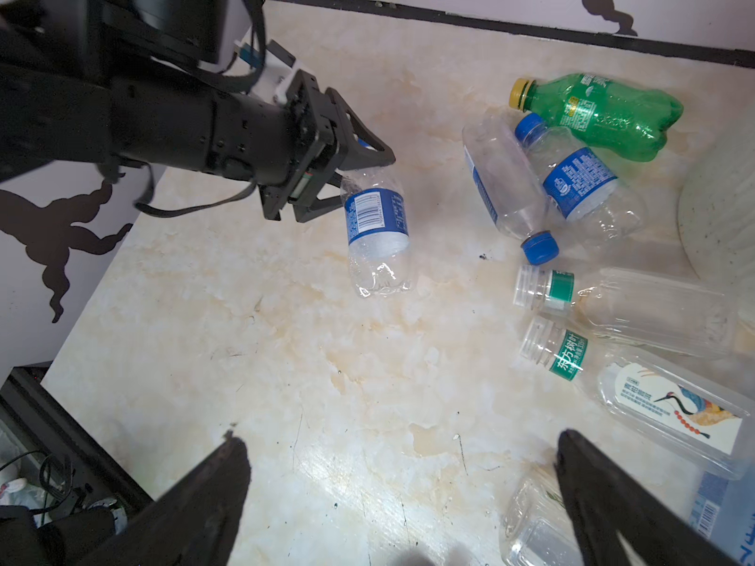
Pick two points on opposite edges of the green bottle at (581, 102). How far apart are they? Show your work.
Physical size: about 15.6 cm
Endpoints: (517, 80), (665, 132)
Apparent size = sqrt((665 - 517)^2 + (132 - 80)^2) = 157 px
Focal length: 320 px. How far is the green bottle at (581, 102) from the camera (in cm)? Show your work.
Distance = focal length * physical size / apparent size = 320 * 15.6 / 157 = 31.8 cm
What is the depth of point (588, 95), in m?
0.318
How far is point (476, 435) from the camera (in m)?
0.317
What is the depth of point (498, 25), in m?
0.451
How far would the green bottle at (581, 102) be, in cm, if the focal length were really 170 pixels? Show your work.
Distance = focal length * physical size / apparent size = 170 * 15.6 / 157 = 16.9 cm
